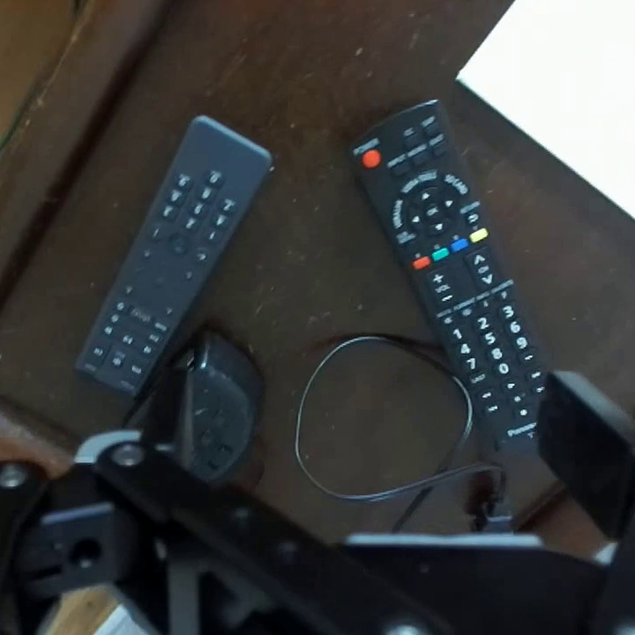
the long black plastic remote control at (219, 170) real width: 4.4 centimeters
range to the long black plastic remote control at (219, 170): 33.4 centimeters
